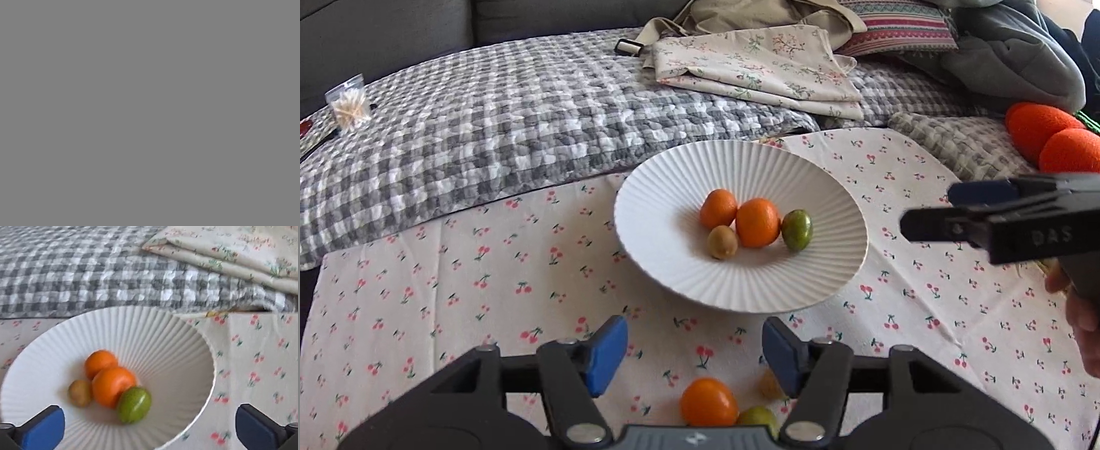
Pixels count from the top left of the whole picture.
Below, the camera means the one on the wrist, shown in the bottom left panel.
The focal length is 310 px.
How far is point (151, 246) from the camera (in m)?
0.444
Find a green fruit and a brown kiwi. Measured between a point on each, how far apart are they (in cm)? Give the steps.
Green fruit: at (135, 405), depth ≈ 25.9 cm
Brown kiwi: at (80, 393), depth ≈ 29.3 cm
Offset in the image plane ≈ 5.6 cm
Depth offset = 29.3 - 25.9 = 3.4 cm
Total distance = sqrt(offset in the image plane^2 + depth offset^2) = sqrt(5.6^2 + 3.4^2) = 6.6 cm
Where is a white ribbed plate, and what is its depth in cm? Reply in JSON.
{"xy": [34, 380], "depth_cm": 31.4}
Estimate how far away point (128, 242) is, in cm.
50.2
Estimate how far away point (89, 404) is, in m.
0.305
